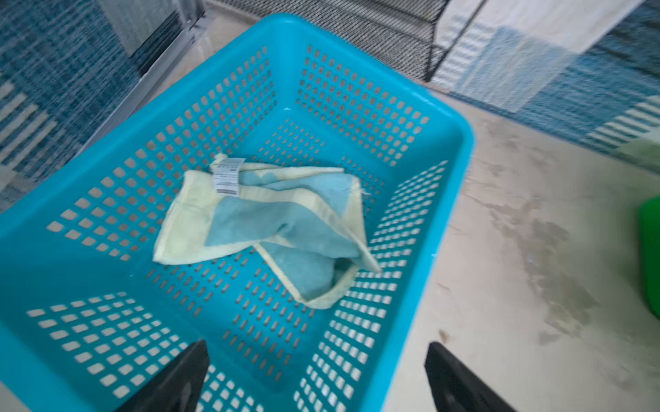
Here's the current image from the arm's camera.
- the fingertips are the origin. camera axes are x right, y up, z backward. where is the white label, in centimetres?
= (-9.5, 7.4, -15.3)
